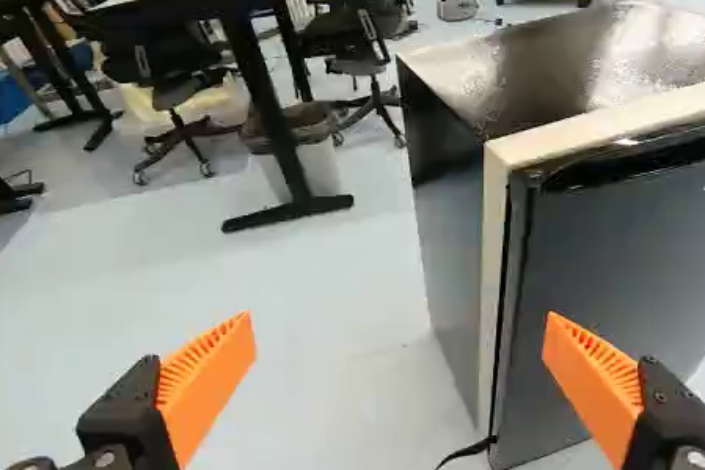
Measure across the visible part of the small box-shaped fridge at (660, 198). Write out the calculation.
Real size ≈ 68.5 cm
Edges: (617, 6), (698, 363)
Apparent size = √((698 − 617)² + (363 − 6)²) = 366 px
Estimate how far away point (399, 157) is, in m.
1.864
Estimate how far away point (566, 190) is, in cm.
33.1
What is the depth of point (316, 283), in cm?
132.0
